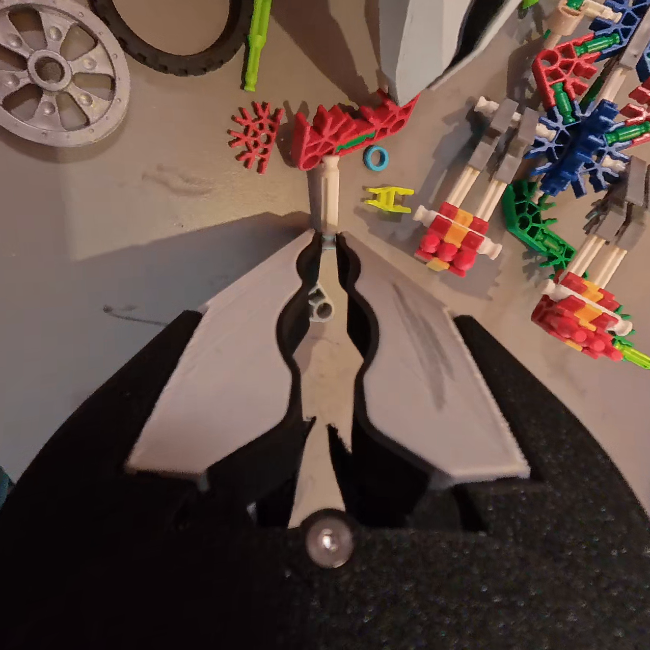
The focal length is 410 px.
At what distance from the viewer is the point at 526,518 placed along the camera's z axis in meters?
0.061

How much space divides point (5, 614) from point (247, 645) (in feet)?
0.098

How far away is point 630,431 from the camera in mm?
285

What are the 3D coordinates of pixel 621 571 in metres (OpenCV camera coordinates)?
(0.038, 0.031, 0.056)

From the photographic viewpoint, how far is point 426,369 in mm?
83

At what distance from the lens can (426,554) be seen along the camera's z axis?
0.054 metres

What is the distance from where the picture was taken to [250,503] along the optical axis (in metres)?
0.078

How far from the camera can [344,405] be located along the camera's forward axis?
0.184m

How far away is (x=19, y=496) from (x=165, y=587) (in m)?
0.029

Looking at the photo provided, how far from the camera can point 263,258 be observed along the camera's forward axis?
0.489 feet

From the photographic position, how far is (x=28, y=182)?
0.378 feet

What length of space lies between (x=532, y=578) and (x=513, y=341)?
18.0 cm

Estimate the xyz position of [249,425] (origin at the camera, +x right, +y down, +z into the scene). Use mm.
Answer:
(-13, 16, 73)

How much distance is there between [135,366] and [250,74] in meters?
0.097

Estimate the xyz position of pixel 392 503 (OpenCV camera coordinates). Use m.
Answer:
(0.013, 0.032, 0.080)

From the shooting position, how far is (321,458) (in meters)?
0.189

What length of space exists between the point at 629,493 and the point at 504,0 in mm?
116
